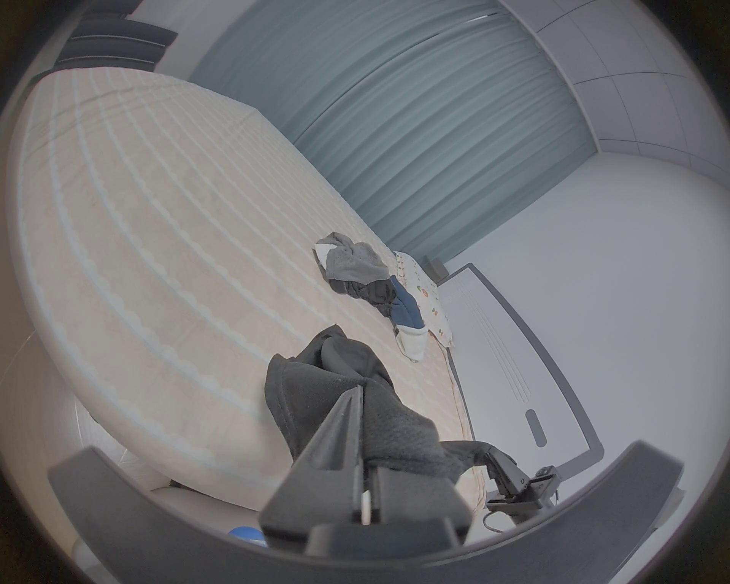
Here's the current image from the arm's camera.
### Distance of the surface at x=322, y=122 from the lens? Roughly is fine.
125 cm.

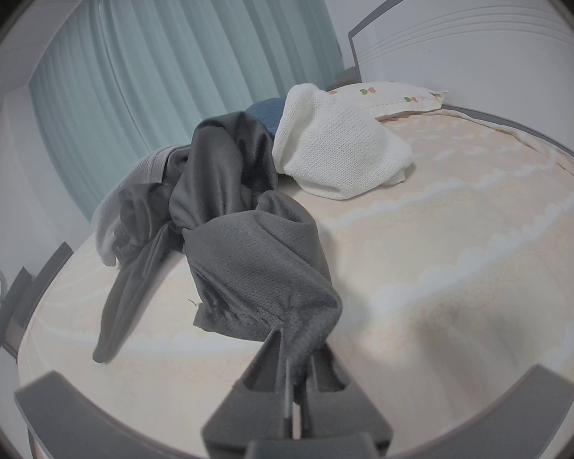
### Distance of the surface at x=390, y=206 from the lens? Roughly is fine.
13 cm.

